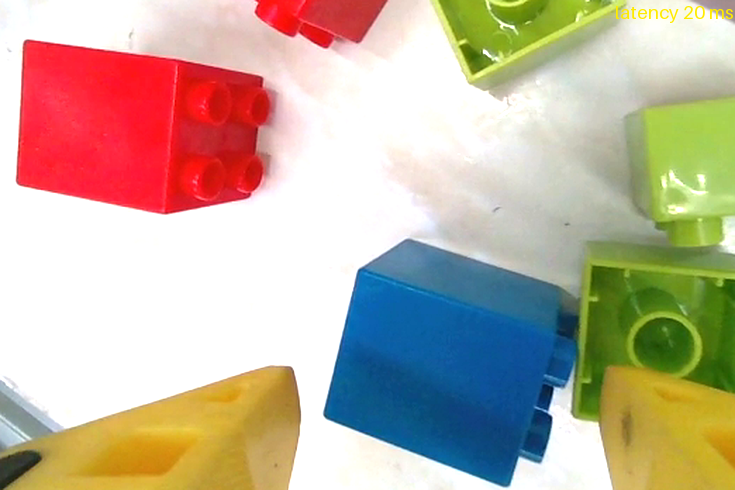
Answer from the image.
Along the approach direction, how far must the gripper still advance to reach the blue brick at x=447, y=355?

0.9 cm

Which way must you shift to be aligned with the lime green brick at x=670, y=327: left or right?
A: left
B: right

B

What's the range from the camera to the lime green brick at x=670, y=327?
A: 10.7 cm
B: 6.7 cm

A

